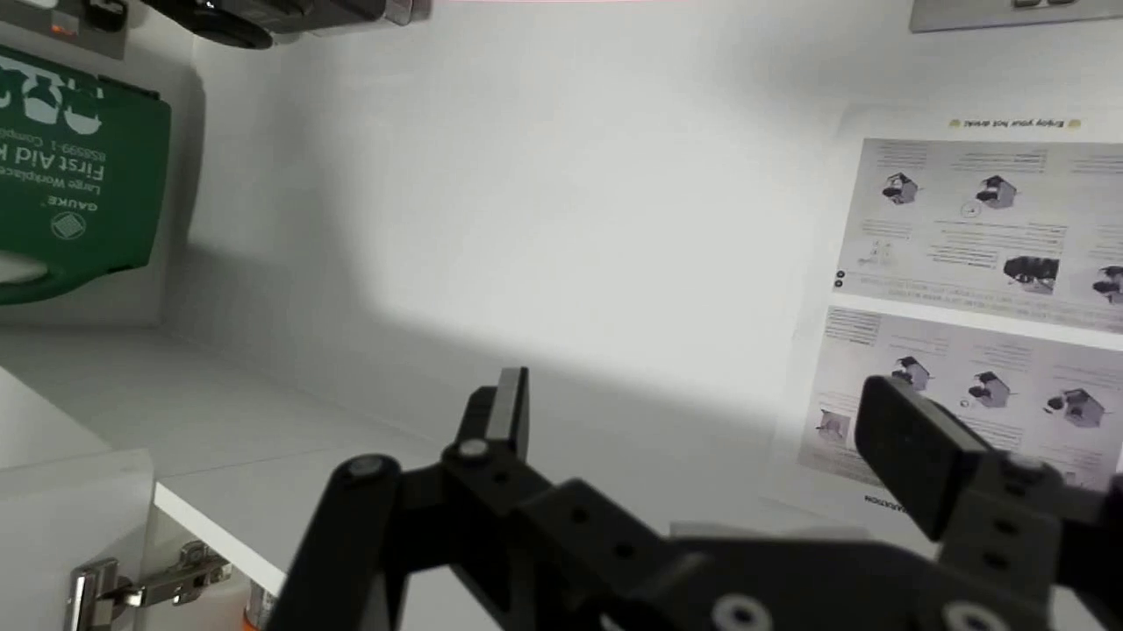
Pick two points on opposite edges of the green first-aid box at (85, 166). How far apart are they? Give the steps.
True span ≈ 35.4 cm
Endpoints: (85, 74), (85, 282)
Apparent span = 282 - 74 = 208 px
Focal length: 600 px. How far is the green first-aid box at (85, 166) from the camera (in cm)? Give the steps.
Distance = focal length × true span / apparent span = 600 × 35.4 / 208 = 102.1 cm
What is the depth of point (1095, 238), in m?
0.399
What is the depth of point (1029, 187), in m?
0.419
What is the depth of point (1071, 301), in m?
0.403
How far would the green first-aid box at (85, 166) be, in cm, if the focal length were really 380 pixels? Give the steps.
Distance = focal length × true span / apparent span = 380 × 35.4 / 208 = 64.7 cm
